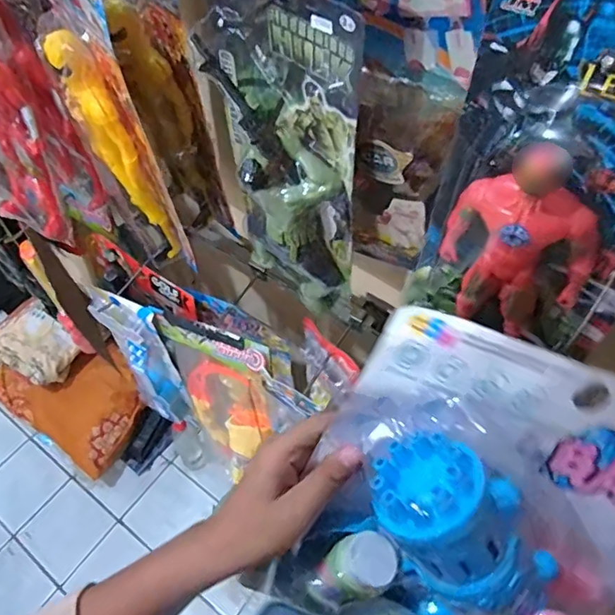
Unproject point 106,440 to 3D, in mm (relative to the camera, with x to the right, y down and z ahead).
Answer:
(-533, 354, 1374)

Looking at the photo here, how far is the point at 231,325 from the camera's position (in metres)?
0.86

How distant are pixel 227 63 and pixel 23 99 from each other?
319 mm

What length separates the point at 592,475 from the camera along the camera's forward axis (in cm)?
32.2

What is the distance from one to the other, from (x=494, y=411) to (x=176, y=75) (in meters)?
0.44

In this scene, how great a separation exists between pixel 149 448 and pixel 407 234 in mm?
1178

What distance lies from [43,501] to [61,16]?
1302 millimetres

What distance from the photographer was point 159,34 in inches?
19.81

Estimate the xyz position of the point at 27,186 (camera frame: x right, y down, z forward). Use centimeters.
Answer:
(-39.4, -17.0, 71.7)

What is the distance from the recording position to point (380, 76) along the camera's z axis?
0.44 m

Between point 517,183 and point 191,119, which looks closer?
point 517,183

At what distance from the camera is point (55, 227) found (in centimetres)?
72.8

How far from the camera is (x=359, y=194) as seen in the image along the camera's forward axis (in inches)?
20.43

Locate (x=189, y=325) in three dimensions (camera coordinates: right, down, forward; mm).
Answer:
(-182, 27, 803)

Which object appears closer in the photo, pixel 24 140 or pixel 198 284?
pixel 24 140

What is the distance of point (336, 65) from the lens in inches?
14.60

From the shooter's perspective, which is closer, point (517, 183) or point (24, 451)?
point (517, 183)

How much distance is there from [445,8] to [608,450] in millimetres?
298

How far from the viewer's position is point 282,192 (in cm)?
45.5

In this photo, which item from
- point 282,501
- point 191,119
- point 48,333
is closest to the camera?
point 282,501

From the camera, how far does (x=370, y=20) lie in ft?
1.32

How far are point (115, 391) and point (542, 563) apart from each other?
1.28m

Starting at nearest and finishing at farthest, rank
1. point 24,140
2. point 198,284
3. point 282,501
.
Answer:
point 282,501 < point 24,140 < point 198,284
